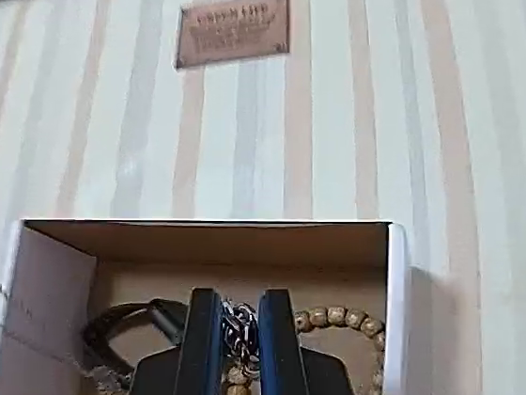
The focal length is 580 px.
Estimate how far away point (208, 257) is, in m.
0.280
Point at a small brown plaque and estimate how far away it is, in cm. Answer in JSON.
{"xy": [250, 25], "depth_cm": 35.3}
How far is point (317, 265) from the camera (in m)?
0.270
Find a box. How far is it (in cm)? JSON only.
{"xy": [67, 272], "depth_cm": 29.2}
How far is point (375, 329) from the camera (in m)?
0.253
